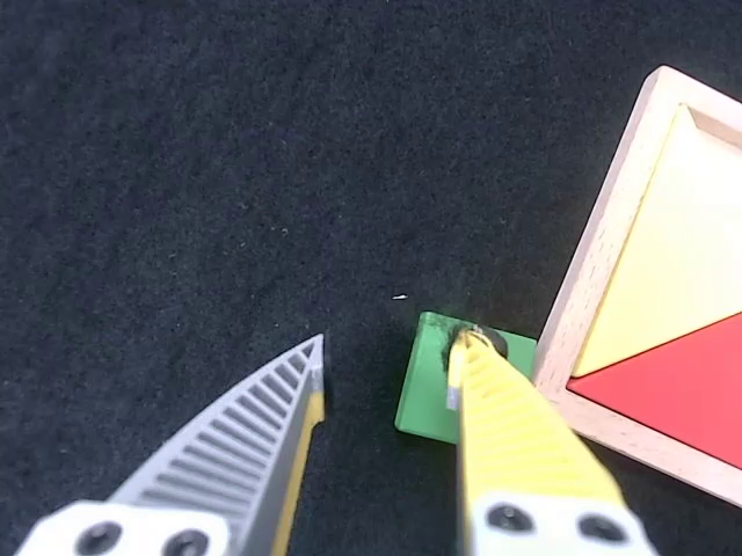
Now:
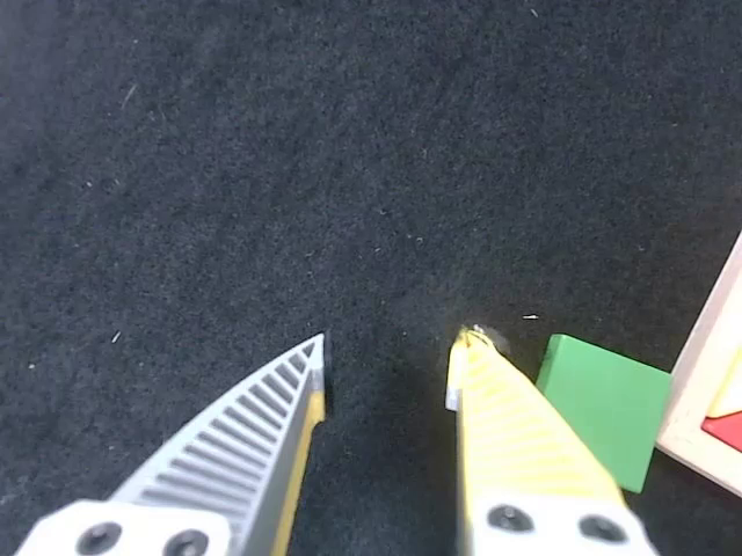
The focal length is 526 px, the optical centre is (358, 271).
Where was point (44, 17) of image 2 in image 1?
out of view
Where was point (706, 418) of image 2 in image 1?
[570, 378]
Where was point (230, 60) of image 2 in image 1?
[75, 62]
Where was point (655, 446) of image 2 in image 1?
hidden
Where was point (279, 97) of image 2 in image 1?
[130, 97]
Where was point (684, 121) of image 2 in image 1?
[536, 94]
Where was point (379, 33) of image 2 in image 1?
[230, 25]
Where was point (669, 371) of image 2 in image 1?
[537, 337]
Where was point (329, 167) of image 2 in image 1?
[188, 164]
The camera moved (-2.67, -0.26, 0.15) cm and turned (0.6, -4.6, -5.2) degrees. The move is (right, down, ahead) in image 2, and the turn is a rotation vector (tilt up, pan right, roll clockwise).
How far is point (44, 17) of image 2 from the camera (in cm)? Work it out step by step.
Same point in image 1: out of view, so can't triangulate
Depth ≈ 16.5 cm
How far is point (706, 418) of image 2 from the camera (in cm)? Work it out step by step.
Same point in image 1: (570, 378)
Lens distortion: small
With the camera's turn undone = (570, 378) rotated by (-0.6, 4.6, 5.2) degrees = (610, 409)
Disparity in x = 610 - 706 = -96 px
Pixels from centre = 610 - 358 = 252 px
Depth = (focal length × move right - pixels from centre × move ahead) / disparity = (526 × (-2.67) - 252 × 0.15) / (-96) = (-1404.42 - 37.8) / (-96) = -1442.22 / (-96) = 15.0 cm
